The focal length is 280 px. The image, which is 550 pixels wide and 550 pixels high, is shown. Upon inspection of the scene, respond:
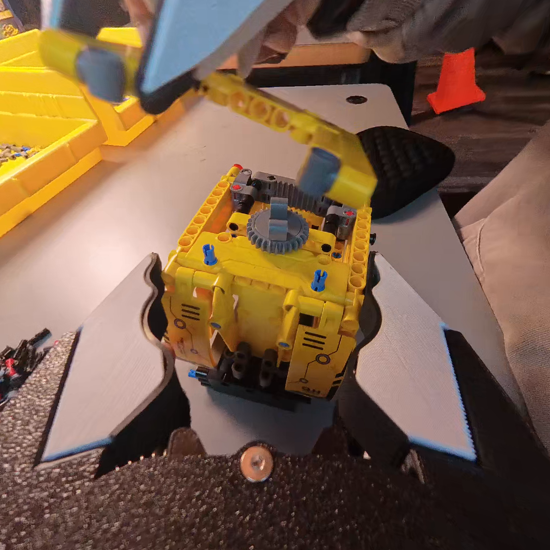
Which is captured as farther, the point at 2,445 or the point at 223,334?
the point at 223,334

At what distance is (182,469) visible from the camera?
1.94 inches

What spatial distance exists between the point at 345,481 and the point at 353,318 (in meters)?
0.07

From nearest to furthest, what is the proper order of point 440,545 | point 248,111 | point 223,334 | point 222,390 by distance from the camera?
point 440,545, point 248,111, point 223,334, point 222,390

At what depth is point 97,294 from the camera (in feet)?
0.82

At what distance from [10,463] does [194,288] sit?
7.7 centimetres

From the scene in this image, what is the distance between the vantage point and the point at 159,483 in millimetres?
47

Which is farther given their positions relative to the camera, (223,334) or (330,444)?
(223,334)

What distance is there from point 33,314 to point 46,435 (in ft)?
0.79

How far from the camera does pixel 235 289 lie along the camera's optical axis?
0.12m

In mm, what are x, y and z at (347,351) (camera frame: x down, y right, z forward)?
(34, 31, 122)

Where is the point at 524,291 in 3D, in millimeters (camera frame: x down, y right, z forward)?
(12, 162, 191)

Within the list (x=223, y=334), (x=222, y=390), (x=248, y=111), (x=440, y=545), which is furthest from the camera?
(x=222, y=390)

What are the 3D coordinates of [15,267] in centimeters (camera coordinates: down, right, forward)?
(-0.6, -25.8, 27.4)

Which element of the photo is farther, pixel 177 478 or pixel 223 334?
pixel 223 334

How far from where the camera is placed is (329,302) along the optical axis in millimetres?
115

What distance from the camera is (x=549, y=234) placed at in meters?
0.19

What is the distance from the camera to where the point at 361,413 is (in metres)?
0.07

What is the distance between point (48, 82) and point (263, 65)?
377 mm

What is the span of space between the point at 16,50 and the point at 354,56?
596mm

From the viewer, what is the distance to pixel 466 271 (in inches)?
9.89

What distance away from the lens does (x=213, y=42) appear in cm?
6.6

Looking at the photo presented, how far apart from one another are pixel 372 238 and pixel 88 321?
0.14m
